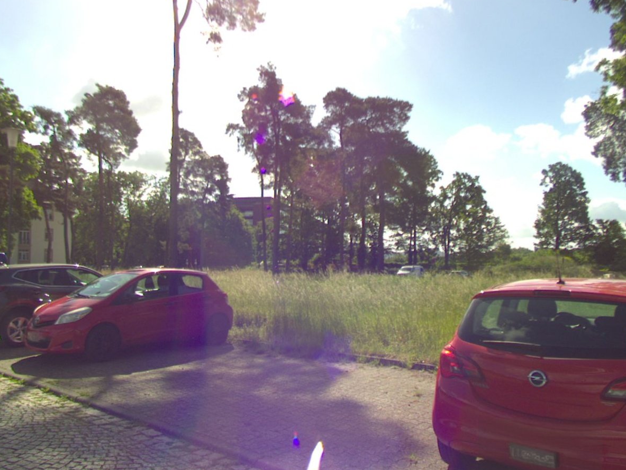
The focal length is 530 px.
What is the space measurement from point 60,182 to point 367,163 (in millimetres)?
47015

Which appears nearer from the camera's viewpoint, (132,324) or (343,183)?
(132,324)

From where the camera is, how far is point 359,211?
177ft

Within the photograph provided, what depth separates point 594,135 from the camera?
1759 inches

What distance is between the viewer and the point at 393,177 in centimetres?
5831

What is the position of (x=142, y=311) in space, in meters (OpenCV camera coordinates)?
(-2.95, 1.28, 8.88)

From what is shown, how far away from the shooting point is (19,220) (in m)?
49.8

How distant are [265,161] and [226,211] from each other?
23.7 metres

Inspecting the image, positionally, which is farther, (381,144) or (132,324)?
(381,144)

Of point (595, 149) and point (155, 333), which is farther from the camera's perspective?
point (595, 149)

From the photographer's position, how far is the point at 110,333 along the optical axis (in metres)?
8.57

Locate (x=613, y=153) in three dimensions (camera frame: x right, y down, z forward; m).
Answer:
(23.67, -6.26, 44.14)

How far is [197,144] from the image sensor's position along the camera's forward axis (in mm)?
76854

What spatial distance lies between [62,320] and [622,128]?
45769mm

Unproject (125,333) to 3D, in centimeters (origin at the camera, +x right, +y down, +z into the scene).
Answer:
(-314, 159, 859)

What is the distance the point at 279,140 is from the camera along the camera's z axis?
49032 mm

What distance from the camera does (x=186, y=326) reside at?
9574 millimetres

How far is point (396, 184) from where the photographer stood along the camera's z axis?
54447 millimetres

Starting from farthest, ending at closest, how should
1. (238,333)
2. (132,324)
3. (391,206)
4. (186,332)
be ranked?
(391,206) → (238,333) → (186,332) → (132,324)

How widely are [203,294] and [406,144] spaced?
44.4 m

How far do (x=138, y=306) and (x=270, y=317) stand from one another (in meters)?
3.71

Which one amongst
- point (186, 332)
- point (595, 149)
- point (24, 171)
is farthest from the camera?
point (24, 171)

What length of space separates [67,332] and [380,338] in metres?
5.29
